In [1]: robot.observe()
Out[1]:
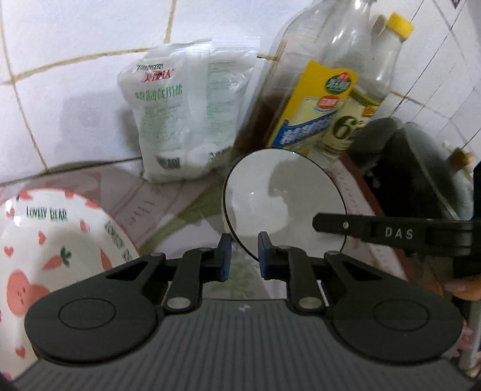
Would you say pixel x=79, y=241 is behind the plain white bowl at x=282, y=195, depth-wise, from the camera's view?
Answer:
No.
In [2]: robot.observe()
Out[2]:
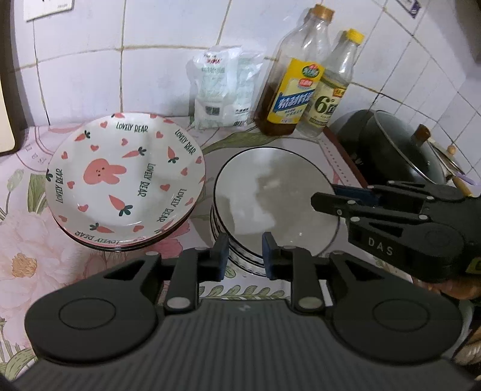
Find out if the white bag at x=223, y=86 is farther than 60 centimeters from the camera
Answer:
No.
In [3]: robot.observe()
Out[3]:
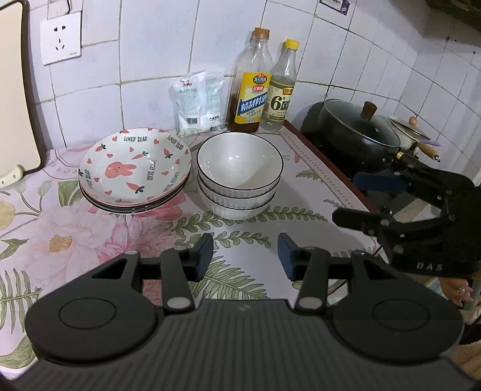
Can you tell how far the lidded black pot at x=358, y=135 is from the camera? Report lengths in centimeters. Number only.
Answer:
48.2
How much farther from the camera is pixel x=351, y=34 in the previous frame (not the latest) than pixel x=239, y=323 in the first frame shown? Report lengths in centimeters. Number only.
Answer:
25.1
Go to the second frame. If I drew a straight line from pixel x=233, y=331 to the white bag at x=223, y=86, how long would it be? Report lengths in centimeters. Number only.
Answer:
34.3
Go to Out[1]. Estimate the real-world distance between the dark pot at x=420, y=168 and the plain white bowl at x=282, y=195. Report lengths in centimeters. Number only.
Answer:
23.6
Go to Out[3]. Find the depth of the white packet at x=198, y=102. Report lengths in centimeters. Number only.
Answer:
45.7
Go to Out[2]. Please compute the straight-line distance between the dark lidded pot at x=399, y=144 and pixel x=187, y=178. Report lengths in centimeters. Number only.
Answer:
41.3
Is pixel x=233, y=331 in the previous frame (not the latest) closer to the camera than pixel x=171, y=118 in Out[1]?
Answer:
Yes.
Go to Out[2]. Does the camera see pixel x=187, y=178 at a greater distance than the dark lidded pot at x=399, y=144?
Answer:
No.
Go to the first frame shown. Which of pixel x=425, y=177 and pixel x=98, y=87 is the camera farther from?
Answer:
pixel x=425, y=177
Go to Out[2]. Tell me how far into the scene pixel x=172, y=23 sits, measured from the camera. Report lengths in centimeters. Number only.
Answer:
25.2
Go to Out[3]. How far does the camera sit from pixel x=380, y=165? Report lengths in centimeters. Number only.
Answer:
49.9
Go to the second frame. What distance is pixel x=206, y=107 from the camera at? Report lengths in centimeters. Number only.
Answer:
34.3
